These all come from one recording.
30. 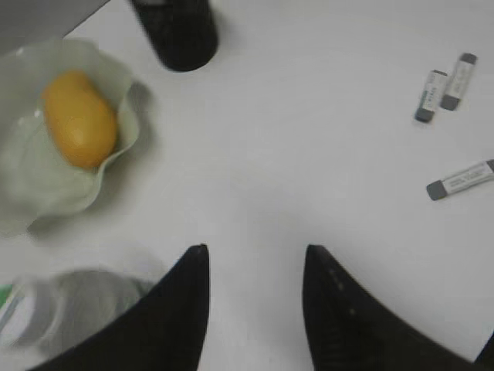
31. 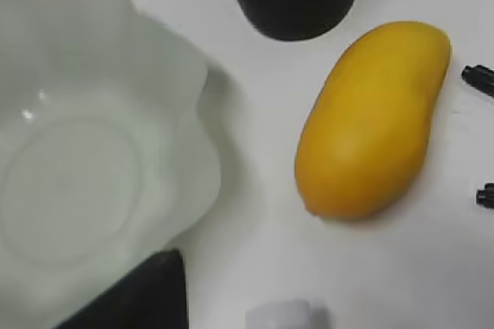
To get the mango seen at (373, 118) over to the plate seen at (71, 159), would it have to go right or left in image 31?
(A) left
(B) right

A

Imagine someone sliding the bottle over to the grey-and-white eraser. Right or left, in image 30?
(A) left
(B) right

B

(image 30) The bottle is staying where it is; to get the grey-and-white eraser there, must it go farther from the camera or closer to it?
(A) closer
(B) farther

A

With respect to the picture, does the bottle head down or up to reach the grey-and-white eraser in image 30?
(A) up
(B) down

A

